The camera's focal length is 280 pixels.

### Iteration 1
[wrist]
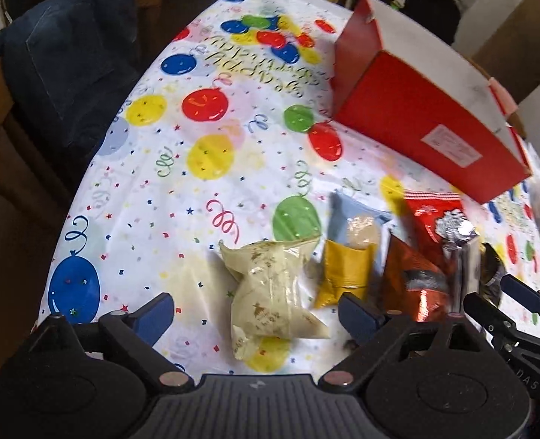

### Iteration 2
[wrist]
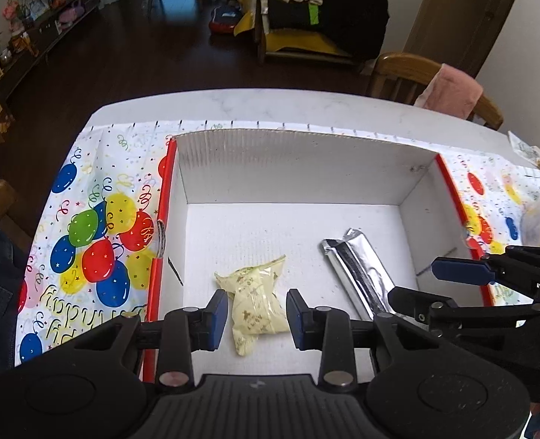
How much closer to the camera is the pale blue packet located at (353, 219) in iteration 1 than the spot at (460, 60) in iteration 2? 158.2 centimeters.
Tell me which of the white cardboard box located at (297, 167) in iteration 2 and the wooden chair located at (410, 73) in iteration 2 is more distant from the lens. The wooden chair.
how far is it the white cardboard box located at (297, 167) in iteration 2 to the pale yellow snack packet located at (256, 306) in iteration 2 14.5 centimeters.
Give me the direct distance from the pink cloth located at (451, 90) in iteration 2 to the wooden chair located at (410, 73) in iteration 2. 14.1 centimeters.
